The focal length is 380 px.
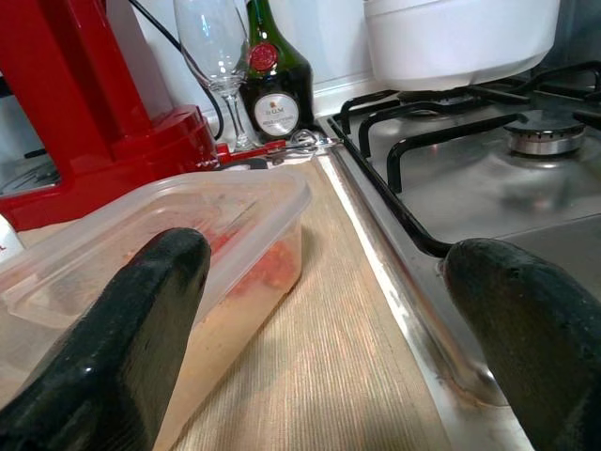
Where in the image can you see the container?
(142, 235)

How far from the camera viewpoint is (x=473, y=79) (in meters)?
0.369

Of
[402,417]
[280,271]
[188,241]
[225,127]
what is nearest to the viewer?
[188,241]

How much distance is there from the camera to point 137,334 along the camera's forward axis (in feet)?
0.200

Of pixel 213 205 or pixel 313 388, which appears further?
pixel 213 205

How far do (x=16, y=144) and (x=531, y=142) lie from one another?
0.676 meters

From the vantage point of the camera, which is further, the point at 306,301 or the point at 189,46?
the point at 189,46

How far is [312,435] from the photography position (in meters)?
0.135

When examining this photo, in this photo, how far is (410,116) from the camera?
0.430 m

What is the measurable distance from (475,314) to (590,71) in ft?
1.349

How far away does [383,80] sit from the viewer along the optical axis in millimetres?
432

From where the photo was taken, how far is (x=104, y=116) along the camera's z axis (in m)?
0.393

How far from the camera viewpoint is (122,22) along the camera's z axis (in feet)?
1.373

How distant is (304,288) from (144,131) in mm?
307

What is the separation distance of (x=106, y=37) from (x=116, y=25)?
2.6cm

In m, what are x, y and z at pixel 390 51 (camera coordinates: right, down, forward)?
(0.096, -0.178, 0.399)

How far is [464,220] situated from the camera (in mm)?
231

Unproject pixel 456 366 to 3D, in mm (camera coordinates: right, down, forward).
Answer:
(61, 57, 145)
